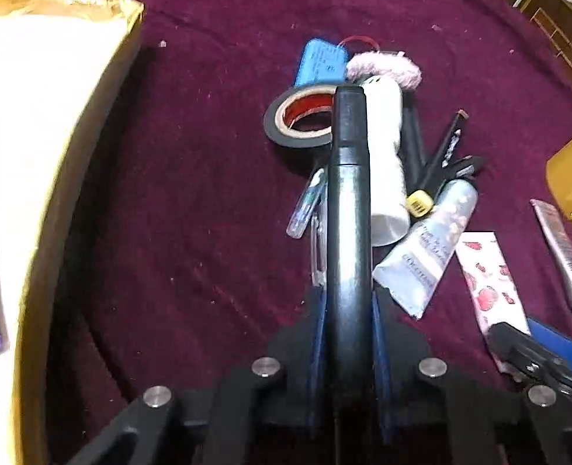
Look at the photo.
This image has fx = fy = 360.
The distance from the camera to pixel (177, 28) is 242 millimeters.
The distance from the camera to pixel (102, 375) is 127 millimeters.
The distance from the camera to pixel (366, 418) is 101 millimeters.
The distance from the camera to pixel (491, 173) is 252 millimeters.
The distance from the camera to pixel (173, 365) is 138 millimeters.
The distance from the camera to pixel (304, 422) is 66 millimeters.
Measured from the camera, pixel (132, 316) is 143 millimeters away.
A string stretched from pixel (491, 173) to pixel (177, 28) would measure 277 millimeters.
